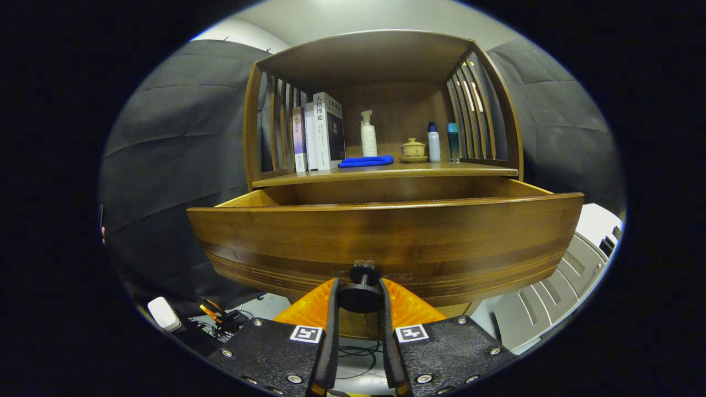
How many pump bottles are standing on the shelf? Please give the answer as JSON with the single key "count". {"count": 1}
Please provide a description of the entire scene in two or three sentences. A wooden cabinet with an open drawer stands before dark fabric hangings, and a gripper with orange and black parts is positioned at the drawer's round black knob. The shelf above the drawer holds upright books, a white pump bottle, a flat blue item, a small lidded vessel and two slender bottles. Cables and other items are visible in the area below and around the cabinet.
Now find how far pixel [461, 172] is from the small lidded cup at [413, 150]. 0.24m
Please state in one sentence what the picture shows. The picture shows a gripper at the knob of an open wooden drawer, beneath a shelf holding books, bottles and a few other small items.
